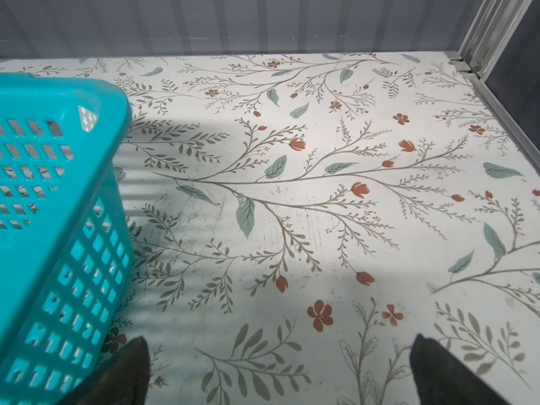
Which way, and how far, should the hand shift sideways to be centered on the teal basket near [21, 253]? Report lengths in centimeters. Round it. About 9 centimeters left.
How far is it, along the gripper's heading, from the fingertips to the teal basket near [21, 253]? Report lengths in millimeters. Around 7 millimeters to go.
